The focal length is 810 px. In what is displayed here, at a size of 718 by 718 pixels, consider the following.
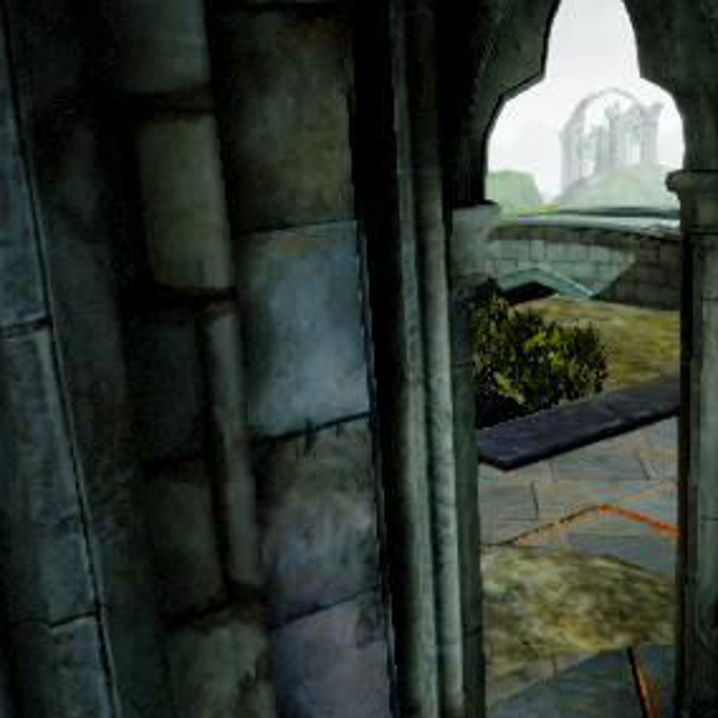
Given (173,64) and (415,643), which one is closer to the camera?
(173,64)

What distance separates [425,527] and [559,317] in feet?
31.1

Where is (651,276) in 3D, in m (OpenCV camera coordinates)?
(7.12, -2.05, 21.71)

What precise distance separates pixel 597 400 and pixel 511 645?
13.4ft

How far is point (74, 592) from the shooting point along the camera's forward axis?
114 centimetres

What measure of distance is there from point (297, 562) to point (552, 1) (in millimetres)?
1587

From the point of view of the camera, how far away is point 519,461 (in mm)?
6425

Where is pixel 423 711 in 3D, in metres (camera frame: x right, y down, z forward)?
(0.14, 0.84, 1.97)

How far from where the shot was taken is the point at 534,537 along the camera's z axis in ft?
17.3

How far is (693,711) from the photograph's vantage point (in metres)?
3.17

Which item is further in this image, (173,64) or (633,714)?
(633,714)

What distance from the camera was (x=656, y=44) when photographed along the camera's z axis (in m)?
2.46

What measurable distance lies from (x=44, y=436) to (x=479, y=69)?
1.45m

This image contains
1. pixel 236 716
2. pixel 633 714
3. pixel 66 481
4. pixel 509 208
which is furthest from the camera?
pixel 509 208

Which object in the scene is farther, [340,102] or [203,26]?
[340,102]

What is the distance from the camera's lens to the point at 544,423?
23.6ft

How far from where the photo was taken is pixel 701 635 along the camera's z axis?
3.09 metres

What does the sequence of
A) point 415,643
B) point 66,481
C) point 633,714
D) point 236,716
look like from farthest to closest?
1. point 633,714
2. point 415,643
3. point 236,716
4. point 66,481

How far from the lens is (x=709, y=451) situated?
293cm

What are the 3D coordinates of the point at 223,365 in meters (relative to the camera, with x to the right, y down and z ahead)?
(-0.21, 0.01, 1.23)

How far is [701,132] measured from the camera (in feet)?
8.70

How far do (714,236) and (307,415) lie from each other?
1.88 m

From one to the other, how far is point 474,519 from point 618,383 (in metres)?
7.22
